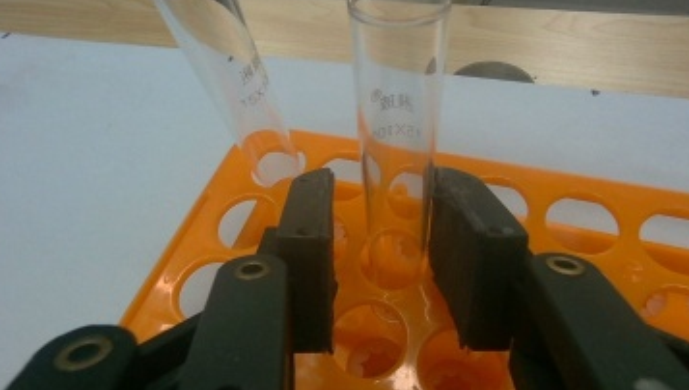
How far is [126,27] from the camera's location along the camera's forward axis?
34.4 cm

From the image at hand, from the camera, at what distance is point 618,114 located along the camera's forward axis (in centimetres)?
19.1

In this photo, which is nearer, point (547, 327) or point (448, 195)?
point (547, 327)

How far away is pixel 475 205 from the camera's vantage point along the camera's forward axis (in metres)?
0.082

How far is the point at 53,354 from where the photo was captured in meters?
0.056

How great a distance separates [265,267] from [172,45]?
0.981 feet

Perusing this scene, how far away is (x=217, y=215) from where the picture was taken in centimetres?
12.8

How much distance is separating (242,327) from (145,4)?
38.8 centimetres

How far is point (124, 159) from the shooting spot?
8.73 inches

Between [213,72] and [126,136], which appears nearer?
[213,72]

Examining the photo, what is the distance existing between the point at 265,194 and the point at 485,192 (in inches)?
2.70

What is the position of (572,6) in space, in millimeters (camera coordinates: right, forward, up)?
(742, 1362, 613)

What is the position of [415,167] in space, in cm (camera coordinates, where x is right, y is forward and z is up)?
(1.3, 7.7, 0.5)

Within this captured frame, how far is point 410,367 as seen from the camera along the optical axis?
9.3cm

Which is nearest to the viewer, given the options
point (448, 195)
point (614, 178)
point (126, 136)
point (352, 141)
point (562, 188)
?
point (448, 195)

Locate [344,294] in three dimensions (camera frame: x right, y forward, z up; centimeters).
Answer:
(0.0, 9.7, -2.3)

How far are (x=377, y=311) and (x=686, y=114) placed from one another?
0.183 m

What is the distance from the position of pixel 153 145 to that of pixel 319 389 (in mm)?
177

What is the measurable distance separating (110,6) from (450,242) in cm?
40.3

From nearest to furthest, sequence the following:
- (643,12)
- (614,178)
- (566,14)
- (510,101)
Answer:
1. (614,178)
2. (510,101)
3. (566,14)
4. (643,12)

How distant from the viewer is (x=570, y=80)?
0.777 feet

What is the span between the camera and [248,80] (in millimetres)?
97

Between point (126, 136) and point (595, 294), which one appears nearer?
point (595, 294)
